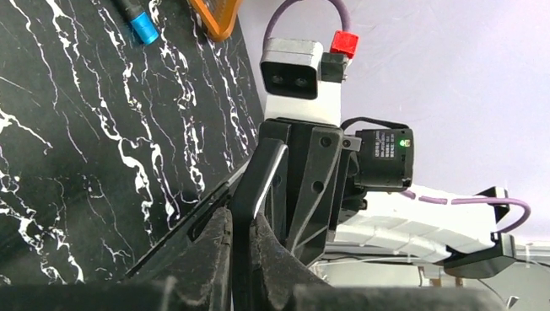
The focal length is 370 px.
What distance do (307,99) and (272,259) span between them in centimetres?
20.4

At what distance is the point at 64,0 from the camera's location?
1.143ft

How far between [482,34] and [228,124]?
0.43 meters

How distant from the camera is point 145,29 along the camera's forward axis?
431mm

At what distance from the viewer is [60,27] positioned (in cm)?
34.1

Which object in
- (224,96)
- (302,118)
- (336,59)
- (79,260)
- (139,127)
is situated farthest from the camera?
(224,96)

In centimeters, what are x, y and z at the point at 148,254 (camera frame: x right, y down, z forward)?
(-15.5, 12.1, 42.9)

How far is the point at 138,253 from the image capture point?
0.40m

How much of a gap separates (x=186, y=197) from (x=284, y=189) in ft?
0.89

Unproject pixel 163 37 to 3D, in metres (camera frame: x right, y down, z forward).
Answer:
(-0.150, -0.157, 0.483)

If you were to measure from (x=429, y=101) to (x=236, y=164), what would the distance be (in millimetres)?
366

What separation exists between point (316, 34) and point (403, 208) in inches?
15.68

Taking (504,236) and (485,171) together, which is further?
(485,171)

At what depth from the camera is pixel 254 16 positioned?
2.345ft

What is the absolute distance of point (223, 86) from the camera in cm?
61.8

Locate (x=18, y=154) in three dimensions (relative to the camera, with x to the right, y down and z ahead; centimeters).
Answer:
(-21.6, -0.1, 29.0)

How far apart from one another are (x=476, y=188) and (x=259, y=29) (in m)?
0.52

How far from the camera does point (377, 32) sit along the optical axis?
0.66m

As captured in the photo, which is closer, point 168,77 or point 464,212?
point 464,212

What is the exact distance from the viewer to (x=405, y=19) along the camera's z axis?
0.64 m

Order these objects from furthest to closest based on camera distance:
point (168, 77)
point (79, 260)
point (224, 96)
point (224, 96)
point (168, 77)
point (79, 260)

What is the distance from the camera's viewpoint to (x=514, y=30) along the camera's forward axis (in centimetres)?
60.1

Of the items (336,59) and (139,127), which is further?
(139,127)
